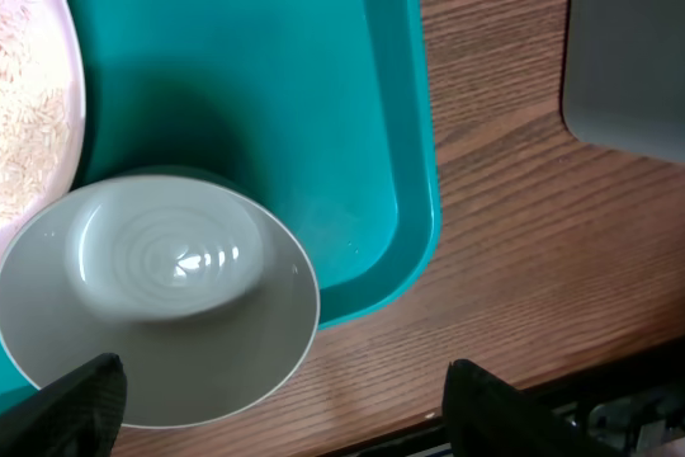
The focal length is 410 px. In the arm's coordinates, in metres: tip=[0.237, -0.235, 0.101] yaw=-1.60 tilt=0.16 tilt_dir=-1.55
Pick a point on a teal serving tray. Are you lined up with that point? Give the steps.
Teal serving tray: at (264, 93)
Spot straight below the gripper: (252, 212)
Offset right in the picture ≈ 0.007 m
Offset up in the picture ≈ 0.048 m
Picture right, in the arm's axes = (cos(yaw), sin(yaw)) = (cos(-1.60), sin(-1.60)) = (-0.029, -1.000)
Picture up, in the arm's axes = (-sin(yaw), cos(yaw)) = (1.000, -0.029)
Move = offset right × picture right + offset up × picture up = 0.007 × (-0.029, -1.000) + 0.048 × (1.000, -0.029) = (0.048, -0.008) m
Goal = tip + move = (0.237, -0.235) + (0.048, -0.008) = (0.285, -0.243) m
Length of the move = √(0.048² + (-0.008)²) = 0.049 m
Lined up (within 0.02 m)? 0.049 ≥ 0.02, so no
